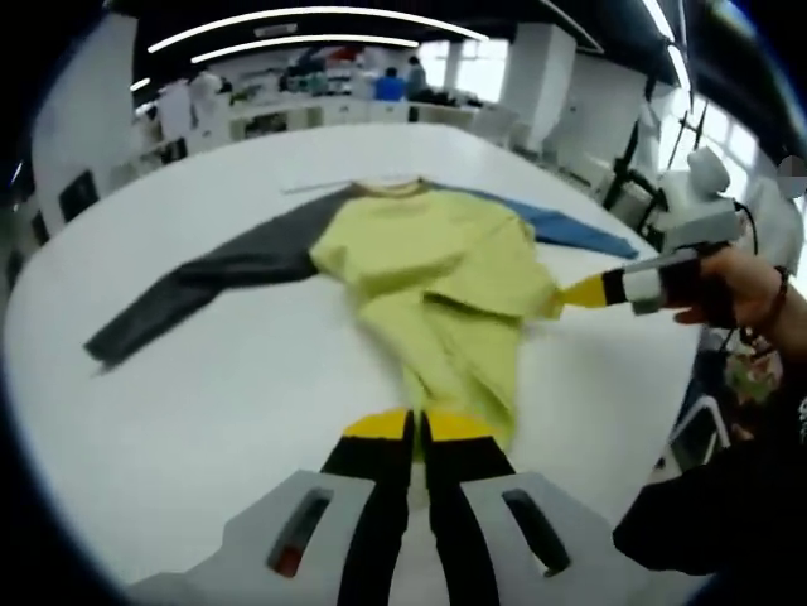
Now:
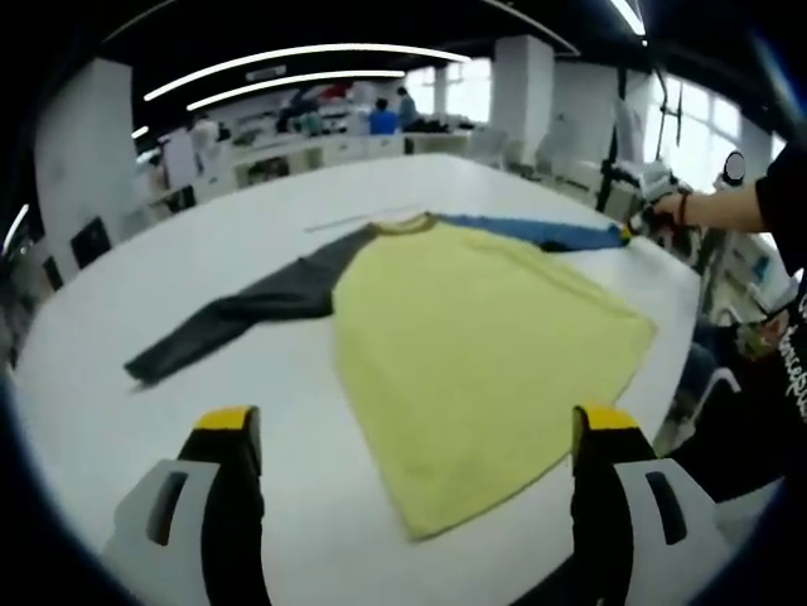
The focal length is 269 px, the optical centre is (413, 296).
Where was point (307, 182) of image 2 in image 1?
[300, 139]
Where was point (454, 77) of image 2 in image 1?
[469, 54]
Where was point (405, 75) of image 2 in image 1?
[419, 45]
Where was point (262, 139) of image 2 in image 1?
[264, 95]
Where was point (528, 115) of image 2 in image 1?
[540, 102]
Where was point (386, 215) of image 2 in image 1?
[377, 180]
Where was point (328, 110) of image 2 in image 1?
[335, 72]
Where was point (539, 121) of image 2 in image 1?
[549, 110]
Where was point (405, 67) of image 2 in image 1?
[420, 38]
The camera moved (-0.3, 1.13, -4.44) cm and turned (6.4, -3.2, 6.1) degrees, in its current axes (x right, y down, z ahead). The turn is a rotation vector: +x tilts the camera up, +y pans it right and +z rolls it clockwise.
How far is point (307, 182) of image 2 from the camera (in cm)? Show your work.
Same point in image 1: (300, 139)
Lens distortion: too large to triangulate
Estimated depth ≈ 77.6 cm
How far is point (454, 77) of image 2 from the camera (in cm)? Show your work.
Same point in image 1: (469, 54)
Lens distortion: too large to triangulate
Estimated depth ≈ 425.7 cm
